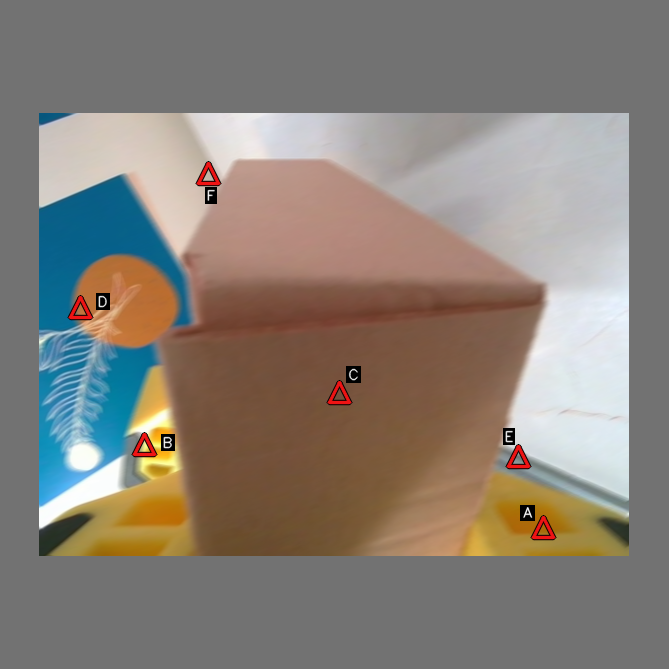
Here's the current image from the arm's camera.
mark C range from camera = 46 millimeters
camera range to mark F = 704 millimeters
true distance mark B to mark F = 649 millimeters
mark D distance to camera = 644 millimeters
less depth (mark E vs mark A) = Mark A
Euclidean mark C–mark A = 50 millimeters
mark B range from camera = 172 millimeters
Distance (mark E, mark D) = 677 millimeters
